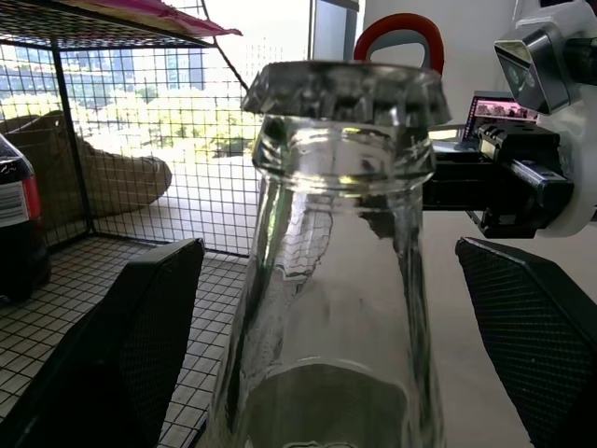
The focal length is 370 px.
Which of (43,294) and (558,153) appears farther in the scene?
(43,294)

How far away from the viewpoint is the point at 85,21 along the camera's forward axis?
237 millimetres

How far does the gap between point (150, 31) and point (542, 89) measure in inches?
9.21

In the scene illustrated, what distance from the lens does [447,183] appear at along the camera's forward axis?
17.6 cm

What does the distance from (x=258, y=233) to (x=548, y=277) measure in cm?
5.8

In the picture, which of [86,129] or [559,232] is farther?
[86,129]

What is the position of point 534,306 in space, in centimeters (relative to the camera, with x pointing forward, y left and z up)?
(6.9, -4.4, -1.6)

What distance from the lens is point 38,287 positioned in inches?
11.73

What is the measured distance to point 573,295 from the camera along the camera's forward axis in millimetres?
66

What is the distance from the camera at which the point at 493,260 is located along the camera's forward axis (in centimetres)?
8.2

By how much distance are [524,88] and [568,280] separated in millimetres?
131

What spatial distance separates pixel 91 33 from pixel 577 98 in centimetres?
31.4

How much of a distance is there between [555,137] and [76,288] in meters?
0.342

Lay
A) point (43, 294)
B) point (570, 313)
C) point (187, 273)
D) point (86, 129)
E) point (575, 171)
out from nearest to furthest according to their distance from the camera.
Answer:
point (570, 313), point (187, 273), point (575, 171), point (43, 294), point (86, 129)

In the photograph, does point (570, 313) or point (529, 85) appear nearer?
point (570, 313)

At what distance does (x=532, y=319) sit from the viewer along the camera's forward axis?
69 millimetres

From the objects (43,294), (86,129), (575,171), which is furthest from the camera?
(86,129)

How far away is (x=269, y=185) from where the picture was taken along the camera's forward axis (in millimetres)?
76

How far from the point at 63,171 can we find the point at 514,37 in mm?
419

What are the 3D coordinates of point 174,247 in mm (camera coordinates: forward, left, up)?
(87, 29, -6)

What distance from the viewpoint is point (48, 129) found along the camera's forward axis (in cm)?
37.9

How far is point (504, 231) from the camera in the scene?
17.4 cm

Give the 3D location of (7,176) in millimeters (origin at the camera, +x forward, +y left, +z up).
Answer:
(248, 200, 32)
